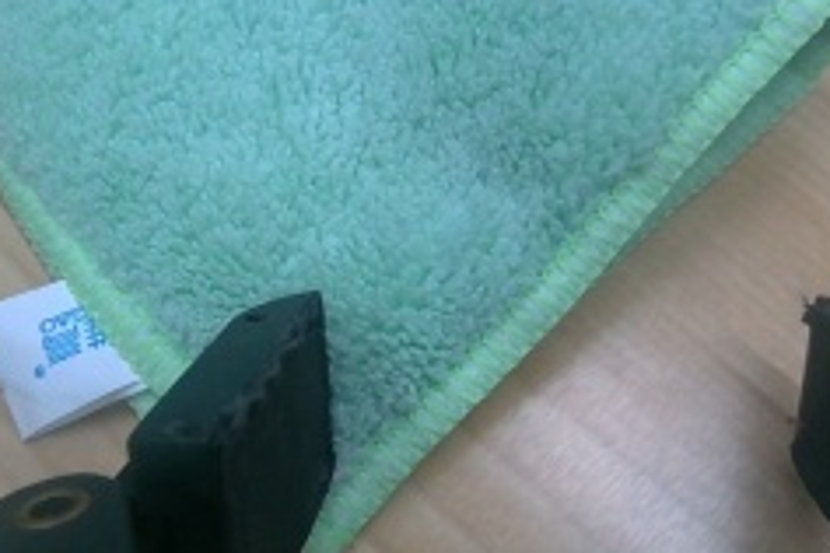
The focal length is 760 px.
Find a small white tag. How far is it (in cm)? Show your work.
Location: (64, 376)
Opposite edges: (30, 291), (83, 413)
Size in the image = √((83 − 30)² + (413 − 291)²) = 133 px
Physical size ≈ 1.9 cm
Distance from the camera = focal length × physical size ÷ size in the image = 760 × 1.9 ÷ 133 = 10.9 cm
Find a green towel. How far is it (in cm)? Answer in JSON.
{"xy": [362, 92], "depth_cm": 10.0}
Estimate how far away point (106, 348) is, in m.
0.102
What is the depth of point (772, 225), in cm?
12.3
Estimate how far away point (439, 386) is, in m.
0.091
